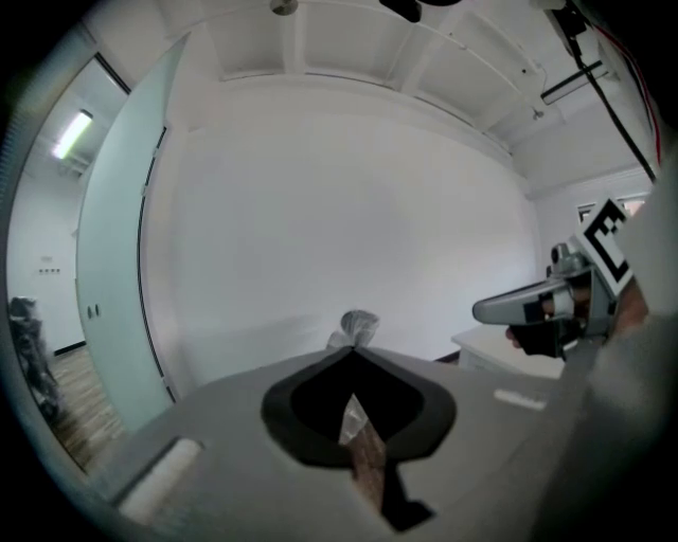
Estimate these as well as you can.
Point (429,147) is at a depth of 46.5 in.
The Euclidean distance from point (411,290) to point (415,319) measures 9.2 in.
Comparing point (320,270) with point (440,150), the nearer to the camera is point (320,270).
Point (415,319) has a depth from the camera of 45.0 in.
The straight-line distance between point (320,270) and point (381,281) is 16.9 in.
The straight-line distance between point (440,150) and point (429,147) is 5.3 in.
